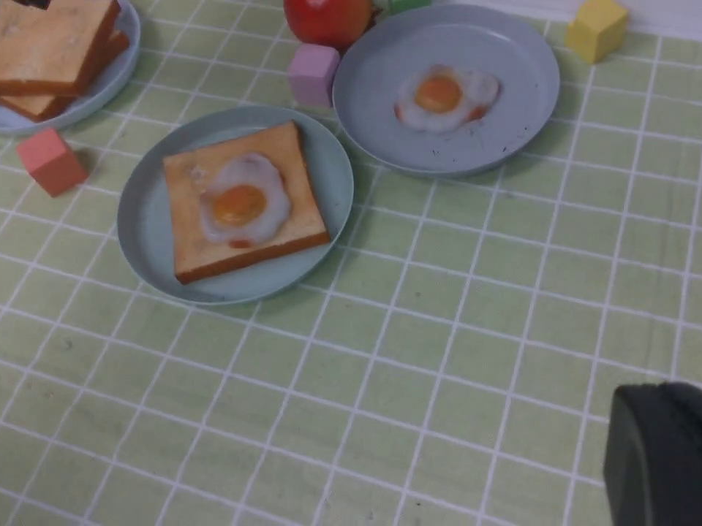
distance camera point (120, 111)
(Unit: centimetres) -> Point (120, 111) has a depth from the camera of 61.9 centimetres.
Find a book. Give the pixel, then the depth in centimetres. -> This photo doesn't show any book.
